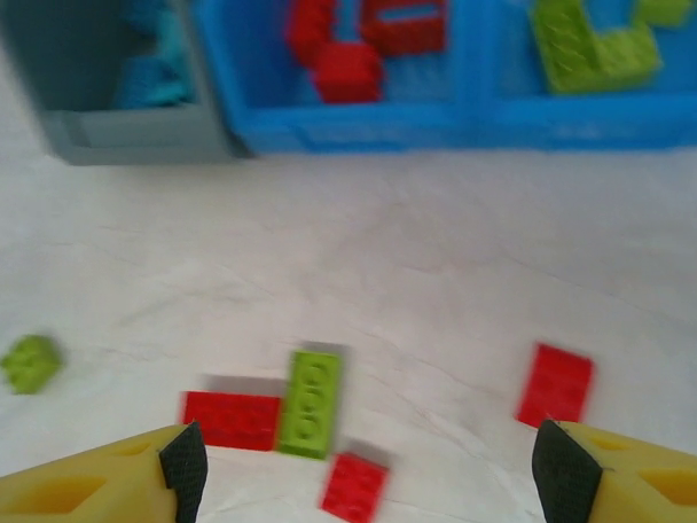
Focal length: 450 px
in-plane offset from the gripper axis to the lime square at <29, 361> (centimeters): left: 24.7; down: 12.8
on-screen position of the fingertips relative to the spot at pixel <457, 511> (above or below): above
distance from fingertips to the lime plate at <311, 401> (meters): 0.194
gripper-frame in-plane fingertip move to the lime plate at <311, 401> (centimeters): left: 3.4; down: 12.0
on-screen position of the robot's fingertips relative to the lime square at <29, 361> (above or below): below
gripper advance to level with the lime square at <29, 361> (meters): 0.198
